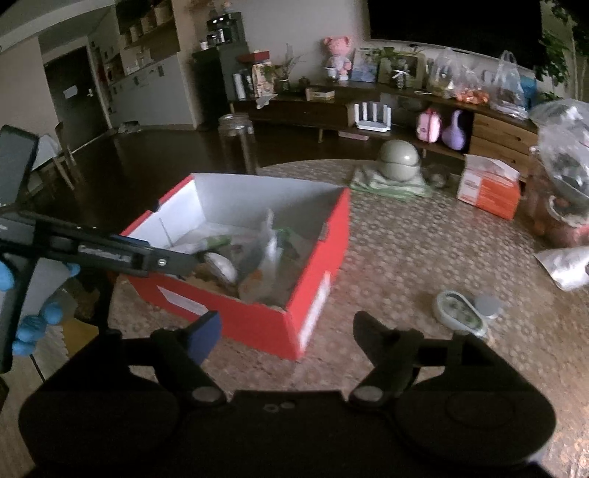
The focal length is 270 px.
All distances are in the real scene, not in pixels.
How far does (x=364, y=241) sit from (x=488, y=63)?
5.654 feet

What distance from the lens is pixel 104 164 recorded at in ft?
8.954

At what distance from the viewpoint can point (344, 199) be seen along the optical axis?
345mm

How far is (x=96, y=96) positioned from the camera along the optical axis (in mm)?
3410

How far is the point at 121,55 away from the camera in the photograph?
2.719m

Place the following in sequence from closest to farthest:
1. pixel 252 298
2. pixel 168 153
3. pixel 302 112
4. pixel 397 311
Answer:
pixel 252 298, pixel 397 311, pixel 302 112, pixel 168 153

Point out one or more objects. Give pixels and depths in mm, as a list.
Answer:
- small open white case [459,313]: 293 mm

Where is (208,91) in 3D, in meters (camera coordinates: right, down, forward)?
(-0.797, -1.593, 2.325)

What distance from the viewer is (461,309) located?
0.972ft

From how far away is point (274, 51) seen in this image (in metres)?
1.995

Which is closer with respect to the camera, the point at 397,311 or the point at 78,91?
the point at 397,311

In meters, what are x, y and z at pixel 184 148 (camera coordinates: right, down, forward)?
(-1.030, -1.011, 2.447)

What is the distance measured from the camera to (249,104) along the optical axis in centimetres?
214.3

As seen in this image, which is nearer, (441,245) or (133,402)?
(133,402)

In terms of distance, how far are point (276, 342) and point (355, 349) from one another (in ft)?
0.313

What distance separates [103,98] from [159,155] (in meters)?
2.896

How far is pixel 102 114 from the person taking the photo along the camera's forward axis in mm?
3668

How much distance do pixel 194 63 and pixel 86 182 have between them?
1.786 meters
